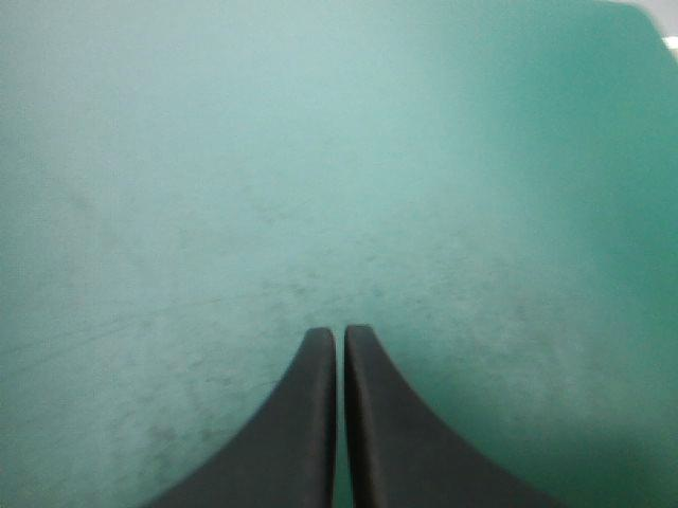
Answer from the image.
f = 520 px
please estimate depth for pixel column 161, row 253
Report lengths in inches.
Approximately 12.3 inches
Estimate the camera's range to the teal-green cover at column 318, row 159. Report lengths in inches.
Approximately 15.3 inches
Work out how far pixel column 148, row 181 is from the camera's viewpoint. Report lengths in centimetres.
Approximately 33.0 centimetres
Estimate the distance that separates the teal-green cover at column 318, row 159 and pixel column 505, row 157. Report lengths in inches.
Approximately 6.0 inches
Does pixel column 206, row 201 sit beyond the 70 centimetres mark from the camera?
No
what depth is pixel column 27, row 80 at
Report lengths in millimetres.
Approximately 328 millimetres
